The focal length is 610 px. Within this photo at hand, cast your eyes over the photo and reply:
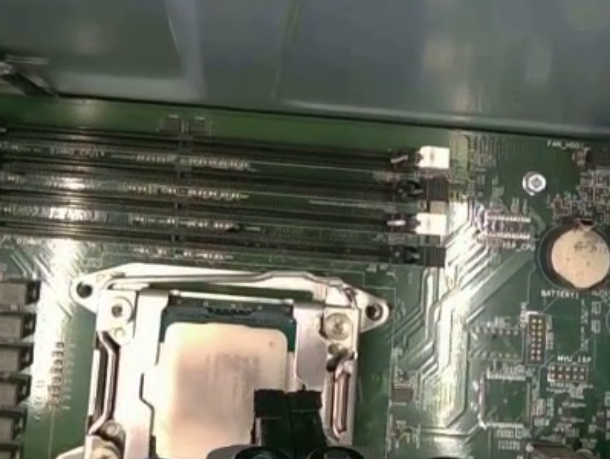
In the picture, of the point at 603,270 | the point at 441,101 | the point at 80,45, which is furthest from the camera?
the point at 603,270

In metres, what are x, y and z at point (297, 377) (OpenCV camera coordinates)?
(-0.003, 0.045, 0.192)

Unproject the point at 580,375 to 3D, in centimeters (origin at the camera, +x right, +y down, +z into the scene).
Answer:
(9.0, 4.8, 21.1)

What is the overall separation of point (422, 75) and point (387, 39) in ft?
0.092

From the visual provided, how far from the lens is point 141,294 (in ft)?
0.619

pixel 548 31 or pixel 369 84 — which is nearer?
pixel 548 31

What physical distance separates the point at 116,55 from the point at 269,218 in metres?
0.070

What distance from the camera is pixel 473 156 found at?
0.209 m

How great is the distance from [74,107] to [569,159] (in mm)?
168

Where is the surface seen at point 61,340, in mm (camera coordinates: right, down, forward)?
(-78, 35, 190)

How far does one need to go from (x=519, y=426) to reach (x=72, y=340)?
0.147m

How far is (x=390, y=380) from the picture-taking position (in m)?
0.203

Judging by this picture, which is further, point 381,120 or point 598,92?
point 381,120

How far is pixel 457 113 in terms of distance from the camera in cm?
19.9

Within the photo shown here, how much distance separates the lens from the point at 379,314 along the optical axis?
204mm

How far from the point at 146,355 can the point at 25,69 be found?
98 mm

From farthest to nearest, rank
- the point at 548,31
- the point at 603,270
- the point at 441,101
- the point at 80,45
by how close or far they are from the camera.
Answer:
the point at 603,270 → the point at 441,101 → the point at 80,45 → the point at 548,31

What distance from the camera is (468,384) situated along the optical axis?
20.7 cm

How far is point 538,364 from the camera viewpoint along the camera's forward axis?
8.26 inches

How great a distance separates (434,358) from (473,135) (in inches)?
2.97

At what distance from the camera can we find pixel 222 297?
192mm

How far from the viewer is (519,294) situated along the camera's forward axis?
210 millimetres
